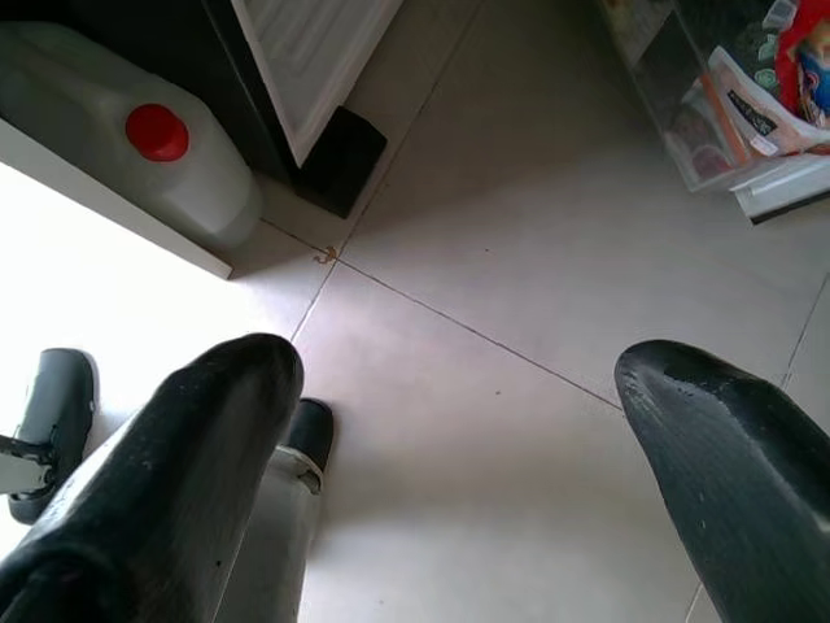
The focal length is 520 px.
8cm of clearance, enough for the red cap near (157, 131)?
yes
